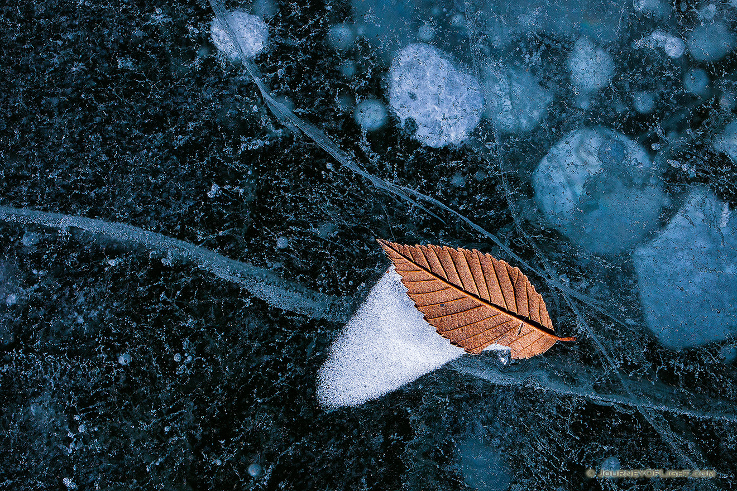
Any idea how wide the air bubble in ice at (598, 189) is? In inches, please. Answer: roughly 1.7 in
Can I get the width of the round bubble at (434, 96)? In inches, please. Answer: The round bubble at (434, 96): about 1.4 in.
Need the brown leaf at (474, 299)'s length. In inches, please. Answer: It's 2.8 in long.
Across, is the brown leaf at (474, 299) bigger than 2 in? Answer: no
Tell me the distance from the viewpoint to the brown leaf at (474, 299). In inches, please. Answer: It's about 7.1 in away.
